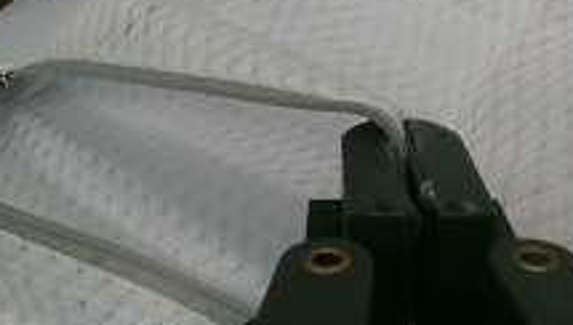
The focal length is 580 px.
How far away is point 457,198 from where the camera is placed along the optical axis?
80mm

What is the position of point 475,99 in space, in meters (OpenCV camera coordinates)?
(0.053, -0.017, 0.156)

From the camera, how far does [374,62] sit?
0.173m

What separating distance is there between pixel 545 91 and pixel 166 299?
10.9cm

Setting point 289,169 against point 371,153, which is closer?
point 371,153

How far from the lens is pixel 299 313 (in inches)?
2.51

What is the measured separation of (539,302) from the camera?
0.062 metres

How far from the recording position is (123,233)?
0.144 metres

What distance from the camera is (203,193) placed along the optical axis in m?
0.141

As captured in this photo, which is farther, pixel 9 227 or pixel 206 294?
pixel 9 227

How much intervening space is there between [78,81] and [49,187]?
41 millimetres

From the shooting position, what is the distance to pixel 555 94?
0.149m

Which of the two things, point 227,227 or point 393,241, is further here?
point 227,227

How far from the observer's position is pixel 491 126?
0.149 metres

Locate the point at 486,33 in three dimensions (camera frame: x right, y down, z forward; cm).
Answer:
(6.2, -4.0, 17.1)

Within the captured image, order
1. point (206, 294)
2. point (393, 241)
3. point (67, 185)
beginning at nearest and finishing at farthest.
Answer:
point (393, 241) → point (206, 294) → point (67, 185)

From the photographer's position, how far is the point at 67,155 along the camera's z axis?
175mm

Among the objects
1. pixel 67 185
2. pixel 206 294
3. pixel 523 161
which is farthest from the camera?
pixel 67 185

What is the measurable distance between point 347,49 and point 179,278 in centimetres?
9.1

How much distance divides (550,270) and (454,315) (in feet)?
0.054

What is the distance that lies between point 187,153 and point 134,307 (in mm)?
49

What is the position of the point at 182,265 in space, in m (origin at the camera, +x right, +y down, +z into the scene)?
(-0.022, 0.022, 0.129)
